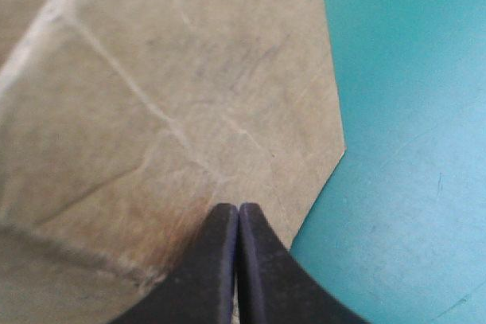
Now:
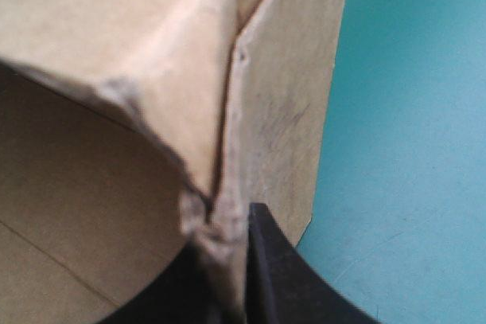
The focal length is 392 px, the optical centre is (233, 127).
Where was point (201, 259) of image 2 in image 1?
on the gripper
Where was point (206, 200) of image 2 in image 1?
moved
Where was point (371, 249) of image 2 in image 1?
[432, 121]
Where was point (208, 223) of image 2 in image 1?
moved
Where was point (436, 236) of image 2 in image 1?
out of view
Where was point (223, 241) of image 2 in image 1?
moved
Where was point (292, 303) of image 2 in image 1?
on the gripper
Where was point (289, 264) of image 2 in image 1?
on the gripper
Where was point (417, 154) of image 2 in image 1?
out of view
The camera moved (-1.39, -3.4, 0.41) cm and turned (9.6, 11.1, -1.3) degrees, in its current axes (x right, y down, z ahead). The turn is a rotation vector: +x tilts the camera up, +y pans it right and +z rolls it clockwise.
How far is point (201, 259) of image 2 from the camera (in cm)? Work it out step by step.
Same point in image 1: it moves with the camera, so can't triangulate
Depth by eye ≈ 8.4 cm
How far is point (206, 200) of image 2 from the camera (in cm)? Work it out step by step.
Same point in image 1: it moved, so can't triangulate
Depth by eye ≈ 8.5 cm
